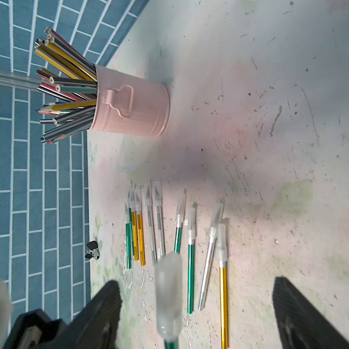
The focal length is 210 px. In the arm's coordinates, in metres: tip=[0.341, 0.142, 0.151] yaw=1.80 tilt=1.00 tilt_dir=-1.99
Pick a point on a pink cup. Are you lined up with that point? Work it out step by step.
Pink cup: pixel (135, 107)
Going straight down, the gripper lands at: (322, 238)
Gap right in the picture ≈ -0.221 m
Gap up in the picture ≈ 0.147 m
Picture right, in the arm's axes = (cos(yaw), sin(yaw)) = (cos(1.80), sin(1.80)) = (-0.227, 0.974)
Picture up, in the arm's axes = (-sin(yaw), cos(yaw)) = (-0.974, -0.227)
Move = gap right × picture right + gap up × picture up = -0.221 × (-0.227, 0.974) + 0.147 × (-0.974, -0.227) = (-0.093, -0.249) m
New position = tip + move = (0.341, 0.142) + (-0.093, -0.249) = (0.248, -0.107) m
Distance to move = √((-0.093)² + (-0.249)²) = 0.266 m
Lined up (within 0.02 m)? 0.266 ≥ 0.02, so no
